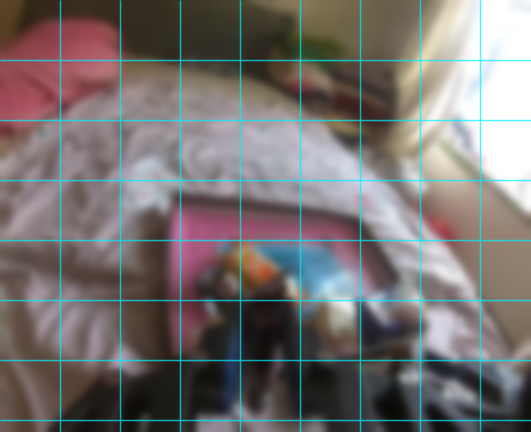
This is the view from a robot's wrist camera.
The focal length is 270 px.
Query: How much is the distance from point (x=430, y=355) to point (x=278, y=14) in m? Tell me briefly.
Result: The distance of point (x=430, y=355) from point (x=278, y=14) is about 2.27 m.
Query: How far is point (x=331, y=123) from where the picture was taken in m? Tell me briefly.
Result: Point (x=331, y=123) has a depth from the camera of 1.70 m.
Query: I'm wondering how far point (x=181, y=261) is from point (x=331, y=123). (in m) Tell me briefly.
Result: A string stretched from point (x=331, y=123) to point (x=181, y=261) would measure 1.65 m.
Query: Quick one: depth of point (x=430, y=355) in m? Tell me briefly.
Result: From the lens, point (x=430, y=355) is about 0.17 m away.
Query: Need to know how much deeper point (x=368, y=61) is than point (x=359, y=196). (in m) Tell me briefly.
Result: Subtracting the depth of point (x=359, y=196) from that of point (x=368, y=61) gives 1.46 m.
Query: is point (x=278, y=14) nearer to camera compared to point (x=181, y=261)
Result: no
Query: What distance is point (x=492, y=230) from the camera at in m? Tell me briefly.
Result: Measured from the camera, point (x=492, y=230) is 1.24 m away.
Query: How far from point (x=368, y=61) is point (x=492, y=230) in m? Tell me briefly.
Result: The distance from point (x=492, y=230) to point (x=368, y=61) is 1.76 m.
